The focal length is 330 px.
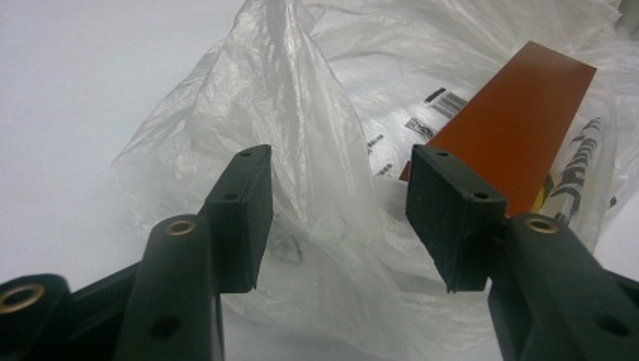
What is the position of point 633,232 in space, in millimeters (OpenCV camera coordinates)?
(202, 33, 209)

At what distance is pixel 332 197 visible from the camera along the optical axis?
11.6 centimetres

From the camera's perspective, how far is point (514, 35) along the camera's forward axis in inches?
10.67

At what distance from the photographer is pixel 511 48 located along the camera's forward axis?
272 mm

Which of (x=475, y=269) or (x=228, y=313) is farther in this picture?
(x=228, y=313)

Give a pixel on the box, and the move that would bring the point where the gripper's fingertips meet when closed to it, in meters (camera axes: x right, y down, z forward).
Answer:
(520, 119), offset (0.098, -0.027, 0.059)

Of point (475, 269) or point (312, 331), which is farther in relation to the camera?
point (312, 331)

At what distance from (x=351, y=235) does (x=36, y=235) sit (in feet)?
0.472

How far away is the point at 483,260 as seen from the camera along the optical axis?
0.079m

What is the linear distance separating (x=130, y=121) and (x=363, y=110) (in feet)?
0.516

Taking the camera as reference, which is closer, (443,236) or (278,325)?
(443,236)

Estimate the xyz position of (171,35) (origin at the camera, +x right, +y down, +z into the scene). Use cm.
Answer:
(-12.8, -12.6, 28.0)

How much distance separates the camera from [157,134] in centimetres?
15.0

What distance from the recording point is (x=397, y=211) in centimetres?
12.0

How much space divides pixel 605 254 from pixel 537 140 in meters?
0.097

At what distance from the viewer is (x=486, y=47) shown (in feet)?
0.907

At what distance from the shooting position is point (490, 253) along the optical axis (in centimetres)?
7.8

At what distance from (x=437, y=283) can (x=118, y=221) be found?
0.481 ft
